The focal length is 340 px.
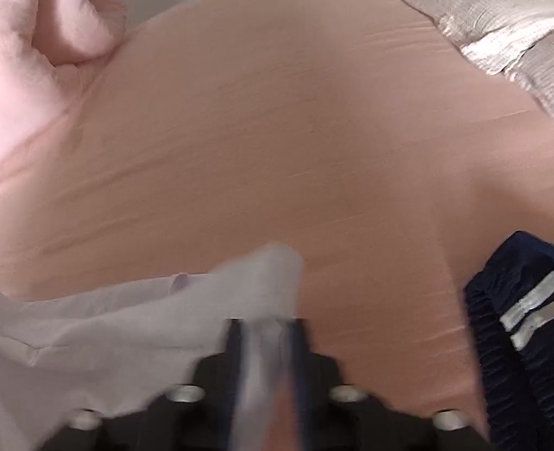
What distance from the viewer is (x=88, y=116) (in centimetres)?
50.3

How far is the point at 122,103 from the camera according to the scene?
1.572ft

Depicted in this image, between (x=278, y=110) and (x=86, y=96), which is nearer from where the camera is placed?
(x=278, y=110)

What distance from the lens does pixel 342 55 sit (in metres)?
0.365

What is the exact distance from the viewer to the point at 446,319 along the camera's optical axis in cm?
18.0

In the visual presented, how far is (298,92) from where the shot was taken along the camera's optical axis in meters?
0.346

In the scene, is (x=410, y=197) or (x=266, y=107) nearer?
(x=410, y=197)

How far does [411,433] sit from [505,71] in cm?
37.3

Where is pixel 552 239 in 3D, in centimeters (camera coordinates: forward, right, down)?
(17.8, 19.5, 0.8)

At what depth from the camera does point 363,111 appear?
0.980 feet

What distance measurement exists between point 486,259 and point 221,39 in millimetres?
515

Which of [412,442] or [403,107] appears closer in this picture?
[412,442]

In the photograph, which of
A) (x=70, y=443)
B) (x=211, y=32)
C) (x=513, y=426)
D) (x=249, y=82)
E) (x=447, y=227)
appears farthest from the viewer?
(x=211, y=32)

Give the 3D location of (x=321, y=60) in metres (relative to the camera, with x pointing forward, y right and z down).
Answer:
(0.373, 0.055, -0.202)

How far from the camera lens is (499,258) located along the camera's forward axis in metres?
0.173

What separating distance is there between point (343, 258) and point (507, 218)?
125 mm

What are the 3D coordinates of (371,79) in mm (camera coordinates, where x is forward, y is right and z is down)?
(324, 101, -156)

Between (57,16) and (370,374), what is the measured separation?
2.449 feet

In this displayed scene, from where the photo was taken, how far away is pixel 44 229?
0.360 meters

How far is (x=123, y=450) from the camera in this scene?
0.202 ft

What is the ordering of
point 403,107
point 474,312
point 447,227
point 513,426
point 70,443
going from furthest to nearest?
point 403,107 > point 447,227 > point 474,312 > point 513,426 > point 70,443

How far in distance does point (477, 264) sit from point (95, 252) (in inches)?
13.08

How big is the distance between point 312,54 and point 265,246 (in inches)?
10.89
